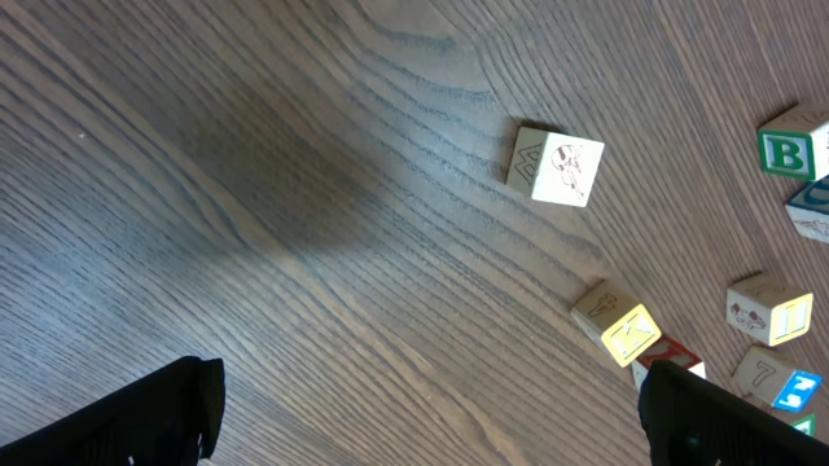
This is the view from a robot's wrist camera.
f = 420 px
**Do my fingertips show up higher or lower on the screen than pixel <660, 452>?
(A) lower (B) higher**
(B)

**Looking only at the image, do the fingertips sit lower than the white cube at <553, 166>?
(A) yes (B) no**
(A)

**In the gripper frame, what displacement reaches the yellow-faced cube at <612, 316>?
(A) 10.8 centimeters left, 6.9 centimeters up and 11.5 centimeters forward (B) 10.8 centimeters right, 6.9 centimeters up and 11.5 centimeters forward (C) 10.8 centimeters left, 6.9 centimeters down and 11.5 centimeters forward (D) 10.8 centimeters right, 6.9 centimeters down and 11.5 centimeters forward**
(D)

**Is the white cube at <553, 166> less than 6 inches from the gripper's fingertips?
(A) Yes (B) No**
(A)

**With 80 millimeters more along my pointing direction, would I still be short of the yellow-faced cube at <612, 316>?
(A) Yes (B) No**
(A)

